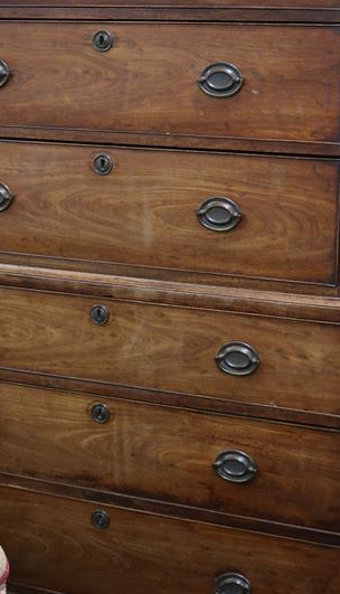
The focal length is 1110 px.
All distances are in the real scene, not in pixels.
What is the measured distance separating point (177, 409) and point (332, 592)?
17.8 inches

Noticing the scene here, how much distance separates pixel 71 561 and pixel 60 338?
486mm

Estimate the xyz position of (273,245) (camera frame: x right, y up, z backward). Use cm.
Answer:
(19, 10, -207)

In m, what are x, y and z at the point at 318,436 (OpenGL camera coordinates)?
(0.28, -0.26, -2.11)

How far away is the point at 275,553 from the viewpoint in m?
2.20

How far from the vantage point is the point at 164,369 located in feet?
7.21

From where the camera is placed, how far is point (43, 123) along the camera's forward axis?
7.21ft

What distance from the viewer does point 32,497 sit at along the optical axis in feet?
7.82

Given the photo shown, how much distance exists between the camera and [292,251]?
207 centimetres

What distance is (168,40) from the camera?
206 centimetres

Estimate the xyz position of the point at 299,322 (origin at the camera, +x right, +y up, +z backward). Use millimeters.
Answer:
(238, -47, -2066)

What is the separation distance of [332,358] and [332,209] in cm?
27

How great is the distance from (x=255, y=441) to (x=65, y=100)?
760mm

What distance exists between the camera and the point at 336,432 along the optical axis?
6.87 feet

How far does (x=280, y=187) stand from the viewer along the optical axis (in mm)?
2046

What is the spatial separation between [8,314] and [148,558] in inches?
22.6

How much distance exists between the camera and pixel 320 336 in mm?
2057

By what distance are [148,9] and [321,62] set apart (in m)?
0.35
